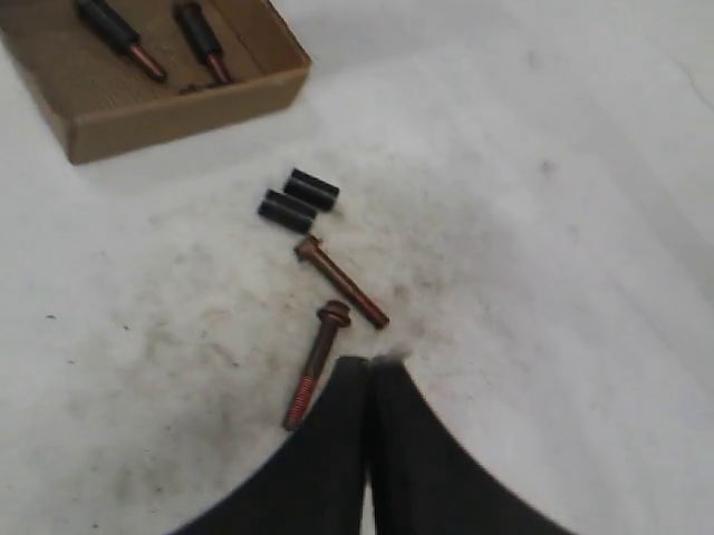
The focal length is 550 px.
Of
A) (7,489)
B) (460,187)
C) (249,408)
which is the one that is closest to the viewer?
(7,489)

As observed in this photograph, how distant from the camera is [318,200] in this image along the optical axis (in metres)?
0.354

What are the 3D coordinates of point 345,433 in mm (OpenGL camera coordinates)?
(-2, -29, -85)

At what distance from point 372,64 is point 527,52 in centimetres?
19.0

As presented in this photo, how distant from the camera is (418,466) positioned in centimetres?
7.5

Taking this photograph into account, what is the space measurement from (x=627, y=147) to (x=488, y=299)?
269 millimetres

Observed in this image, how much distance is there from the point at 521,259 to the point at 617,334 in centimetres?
9.0

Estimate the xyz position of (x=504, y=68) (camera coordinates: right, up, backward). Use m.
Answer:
(0.139, 0.166, -0.526)

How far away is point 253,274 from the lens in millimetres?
321

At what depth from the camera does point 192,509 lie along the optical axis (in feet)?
0.831

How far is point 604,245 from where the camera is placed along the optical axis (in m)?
0.457

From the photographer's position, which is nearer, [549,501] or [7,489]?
[7,489]

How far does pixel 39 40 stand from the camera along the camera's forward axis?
13.48 inches

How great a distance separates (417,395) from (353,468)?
0.023 meters

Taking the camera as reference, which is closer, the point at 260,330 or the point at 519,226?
the point at 260,330

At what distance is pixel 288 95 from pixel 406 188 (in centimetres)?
10.7

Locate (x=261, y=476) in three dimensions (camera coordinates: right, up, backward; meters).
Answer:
(-0.013, -0.031, -0.073)

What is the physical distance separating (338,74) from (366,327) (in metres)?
0.210

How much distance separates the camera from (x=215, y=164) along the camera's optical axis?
1.145 ft

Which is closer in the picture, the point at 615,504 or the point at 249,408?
the point at 249,408

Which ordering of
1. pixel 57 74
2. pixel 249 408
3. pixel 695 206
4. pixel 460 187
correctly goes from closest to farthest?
pixel 249 408
pixel 57 74
pixel 460 187
pixel 695 206

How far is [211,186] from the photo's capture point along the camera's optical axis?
0.340 metres

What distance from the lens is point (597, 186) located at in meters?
0.492
